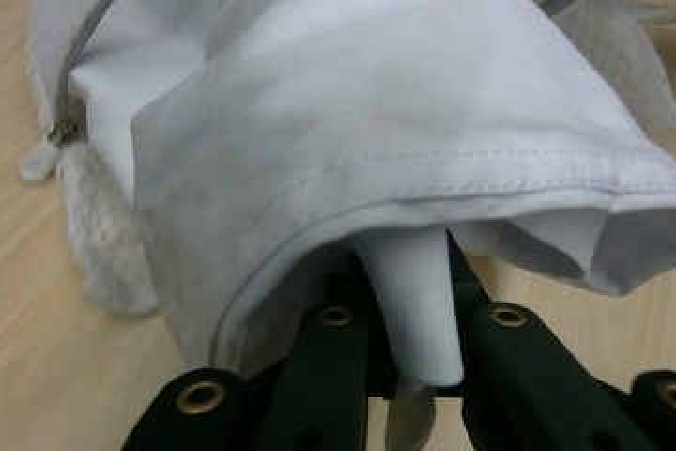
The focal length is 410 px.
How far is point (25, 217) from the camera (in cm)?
15.7
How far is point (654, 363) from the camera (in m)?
0.15
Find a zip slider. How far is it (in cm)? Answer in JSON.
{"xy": [38, 164], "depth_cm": 16.8}
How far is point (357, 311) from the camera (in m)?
0.07
